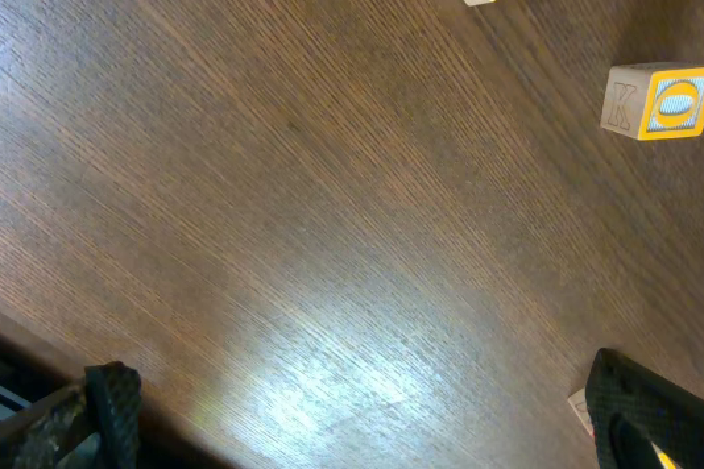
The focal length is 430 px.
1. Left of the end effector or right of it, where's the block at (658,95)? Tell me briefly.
Hmm, right.
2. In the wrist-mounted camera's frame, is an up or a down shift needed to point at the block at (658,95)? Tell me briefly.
The gripper should go up.
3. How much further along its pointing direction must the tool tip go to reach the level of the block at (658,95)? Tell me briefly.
Around 124 millimetres forward.
